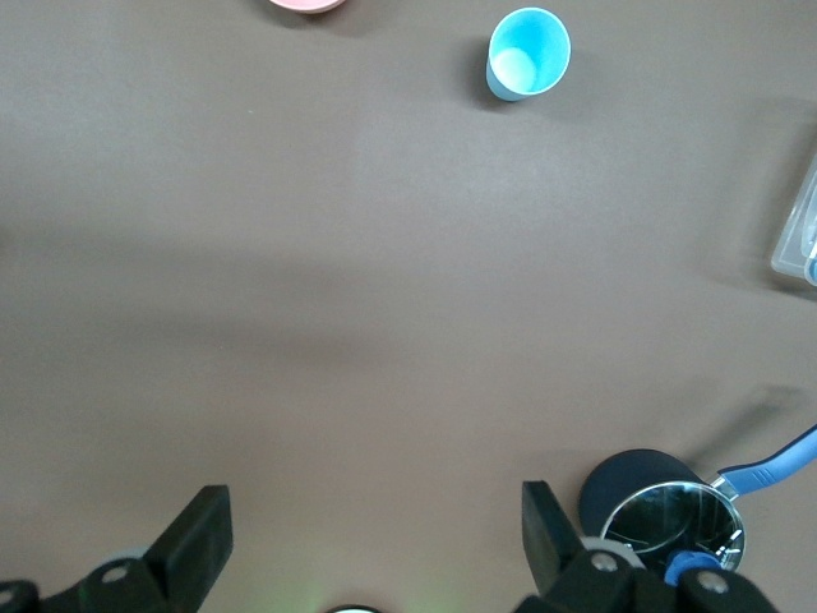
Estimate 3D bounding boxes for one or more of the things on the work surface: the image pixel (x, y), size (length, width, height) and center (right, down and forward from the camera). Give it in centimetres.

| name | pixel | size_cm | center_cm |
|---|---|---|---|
| blue plastic cup | [529, 54] | [8.2, 7.3, 7.3] | [11.7, -24.8, 50.1] |

